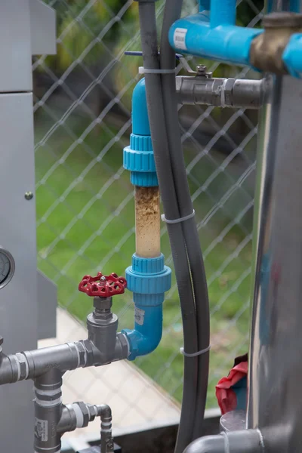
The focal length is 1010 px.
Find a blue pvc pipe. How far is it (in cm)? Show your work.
Position in the image: (212, 40)
Endpoints: (169, 32), (250, 46)
Size in the image = sqrt((250 - 169)^2 + (46 - 32)^2) = 82 px
True size: about 9.6 cm
Depth = focal length * true size / size in the image = 1010 * 9.6 / 82 = 118.2 cm
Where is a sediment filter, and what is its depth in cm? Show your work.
Position in the image: (147, 222)
Endpoints: (146, 187), (148, 257)
Size in the image = sqrt((148 - 146)^2 + (257 - 187)^2) = 70 px
True size: about 10.7 cm
Depth = focal length * true size / size in the image = 1010 * 10.7 / 70 = 154.4 cm
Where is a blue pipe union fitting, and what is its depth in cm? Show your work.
Position in the image: (146, 303)
Endpoints: (142, 355), (150, 258)
Size in the image = sqrt((150 - 142)^2 + (355 - 258)^2) = 97 px
True size: about 15.0 cm
Depth = focal length * true size / size in the image = 1010 * 15.0 / 97 = 156.2 cm
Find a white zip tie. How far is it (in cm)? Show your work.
Position in the image: (155, 71)
Endpoints: (138, 70), (175, 72)
Size in the image = sqrt((175 - 138)^2 + (72 - 70)^2) = 37 px
True size: about 5.2 cm
Depth = focal length * true size / size in the image = 1010 * 5.2 / 37 = 141.9 cm
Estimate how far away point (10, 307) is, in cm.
157.1
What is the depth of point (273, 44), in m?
1.029
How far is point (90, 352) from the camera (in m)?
1.513
